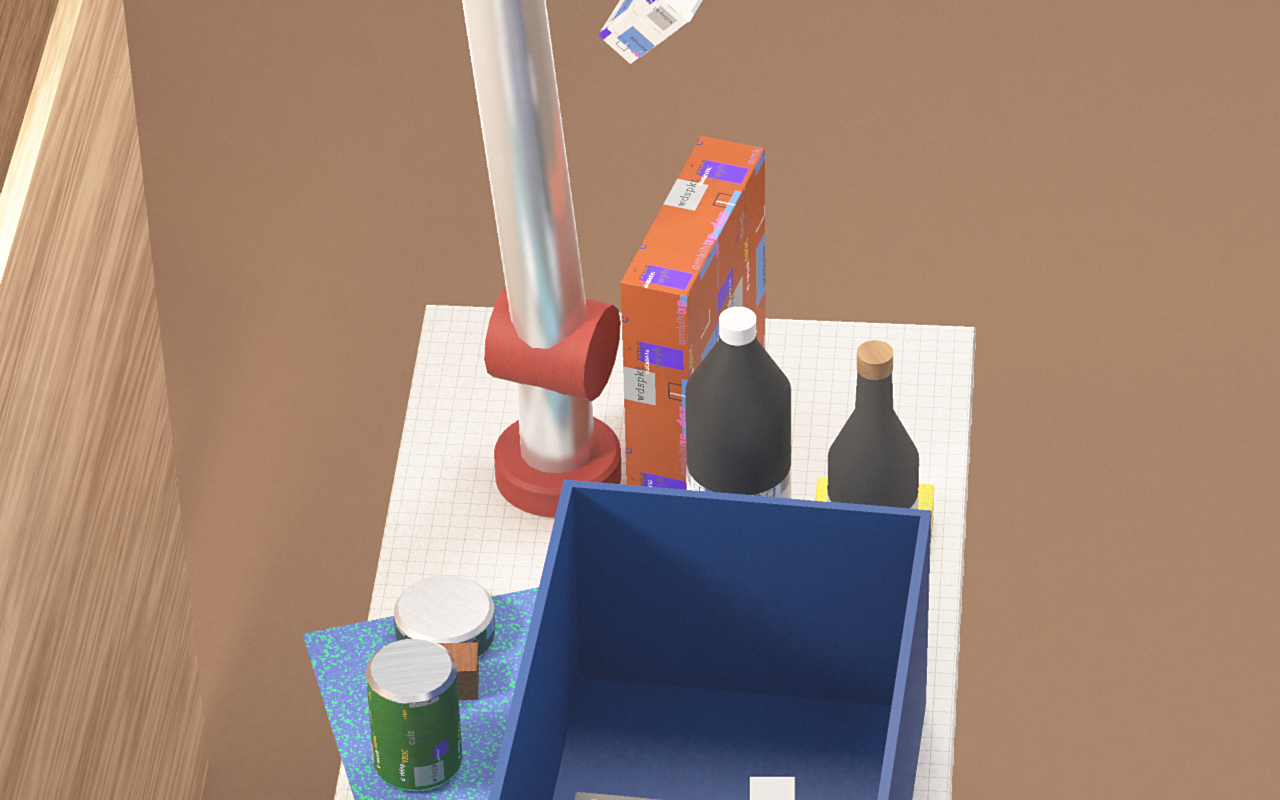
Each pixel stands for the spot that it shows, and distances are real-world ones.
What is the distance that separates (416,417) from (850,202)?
132.5 cm

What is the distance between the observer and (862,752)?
3979 millimetres

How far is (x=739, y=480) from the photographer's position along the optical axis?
156.74 inches

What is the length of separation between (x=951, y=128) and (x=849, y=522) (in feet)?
5.923

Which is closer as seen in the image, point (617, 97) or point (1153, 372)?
point (1153, 372)

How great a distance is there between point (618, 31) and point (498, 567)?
48.0 cm

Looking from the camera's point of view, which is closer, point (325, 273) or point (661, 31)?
point (661, 31)

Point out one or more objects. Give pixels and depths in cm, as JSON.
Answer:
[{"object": "can", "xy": [446, 612], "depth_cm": 406.9}]

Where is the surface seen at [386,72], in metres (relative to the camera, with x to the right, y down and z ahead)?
(-0.302, -0.391, 5.739)

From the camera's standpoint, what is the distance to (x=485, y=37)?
150.27 inches

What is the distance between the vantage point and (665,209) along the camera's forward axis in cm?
407.9

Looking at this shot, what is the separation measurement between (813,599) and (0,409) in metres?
0.683

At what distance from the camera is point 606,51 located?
226.84 inches

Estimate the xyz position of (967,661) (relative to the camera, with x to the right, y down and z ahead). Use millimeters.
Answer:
(338, 270, 4965)

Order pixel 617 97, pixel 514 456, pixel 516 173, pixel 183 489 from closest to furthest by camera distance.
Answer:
pixel 516 173, pixel 514 456, pixel 183 489, pixel 617 97

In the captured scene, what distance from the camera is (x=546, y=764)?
3.891 meters

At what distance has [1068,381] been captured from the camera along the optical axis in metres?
5.293

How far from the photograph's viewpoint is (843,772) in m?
3.962
